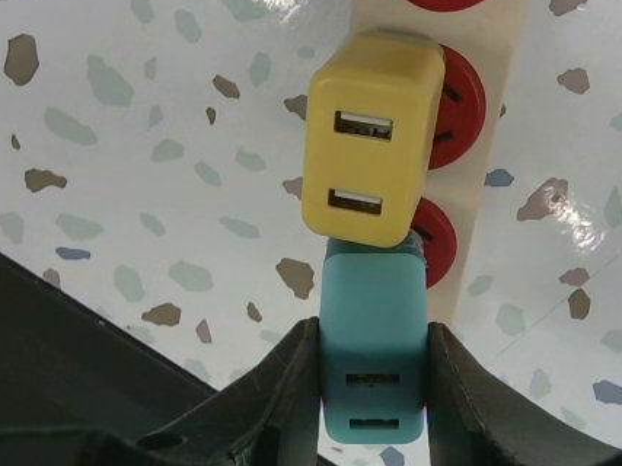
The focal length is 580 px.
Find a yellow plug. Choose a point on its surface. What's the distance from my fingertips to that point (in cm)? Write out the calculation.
Where the fingertips would meet: at (374, 335), depth: about 14.9 cm
Yellow plug: at (373, 104), depth: about 11.7 cm
Ahead = object depth - fingertip depth = 11.7 - 14.9 = -3.2 cm
Right of the fingertips: about 0.0 cm
Down from the fingertips: about -5.1 cm
Straight-line distance = sqrt(ahead^2 + right^2 + down^2) = sqrt((-3.2)^2 + 0.0^2 + (-5.1)^2) = 6.0 cm
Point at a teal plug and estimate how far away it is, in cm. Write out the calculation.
Position in the image: (373, 293)
Opposite edges: (321, 340), (426, 337)
Apparent size = sqrt((426 - 321)^2 + (340 - 337)^2) = 105 px
True size: about 2.4 cm
Depth = focal length * true size / apparent size = 580 * 2.4 / 105 = 13.3 cm
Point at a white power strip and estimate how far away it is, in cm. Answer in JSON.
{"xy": [482, 31], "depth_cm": 15.2}
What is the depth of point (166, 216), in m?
0.229
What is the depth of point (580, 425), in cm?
25.1
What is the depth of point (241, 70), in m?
0.196
